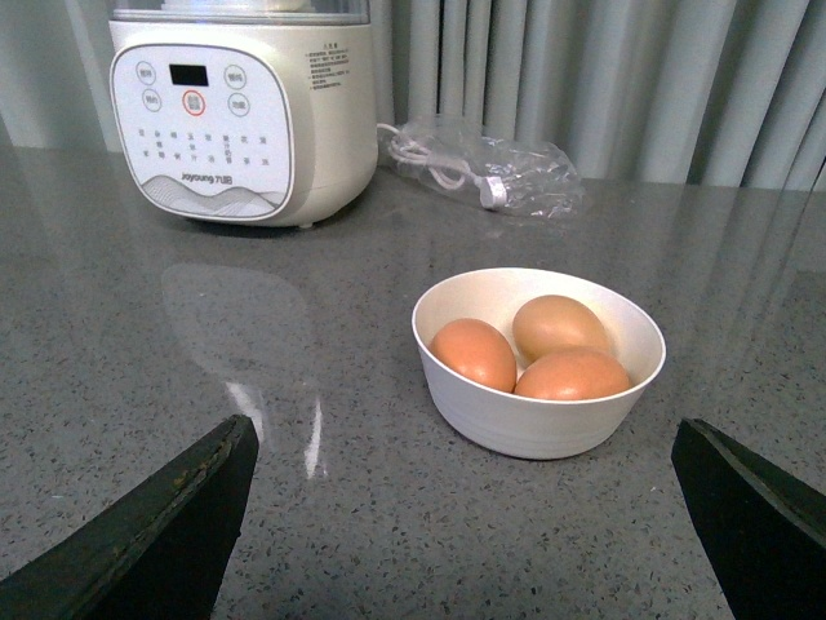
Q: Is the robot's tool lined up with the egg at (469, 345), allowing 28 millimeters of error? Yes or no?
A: No
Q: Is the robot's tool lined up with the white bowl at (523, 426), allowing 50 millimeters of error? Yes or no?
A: No
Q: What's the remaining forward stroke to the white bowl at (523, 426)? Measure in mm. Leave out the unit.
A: 86
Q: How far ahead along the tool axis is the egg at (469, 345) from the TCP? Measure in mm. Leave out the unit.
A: 128
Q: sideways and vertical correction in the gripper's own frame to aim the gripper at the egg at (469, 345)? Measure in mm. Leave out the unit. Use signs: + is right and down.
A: 18, 64
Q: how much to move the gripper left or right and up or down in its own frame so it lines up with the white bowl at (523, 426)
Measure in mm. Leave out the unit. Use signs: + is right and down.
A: 37, 77
